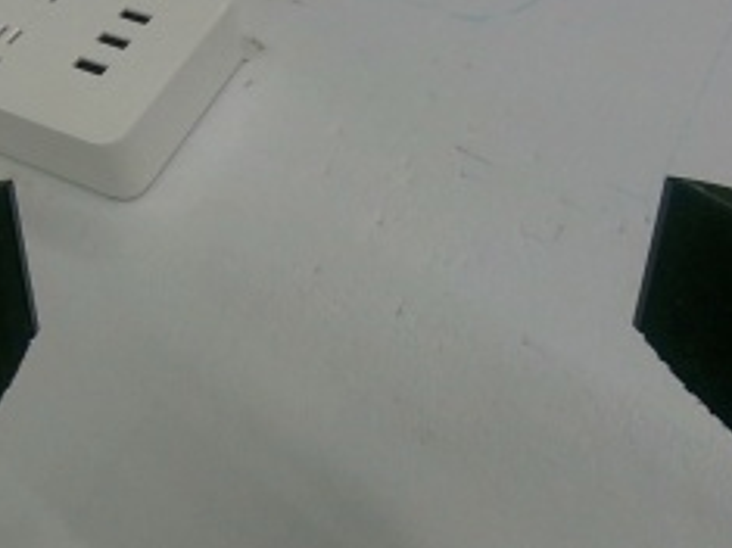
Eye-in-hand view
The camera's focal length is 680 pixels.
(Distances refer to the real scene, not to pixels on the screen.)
The Euclidean distance from the spot at pixel <465, 446> to the spot at pixel <14, 228> measures 13.7 centimetres.
The distance from the camera to the spot at pixel <674, 487> is 18.9 centimetres.
The distance between the lens and the spot at pixel <14, 228> is 8.9 centimetres.
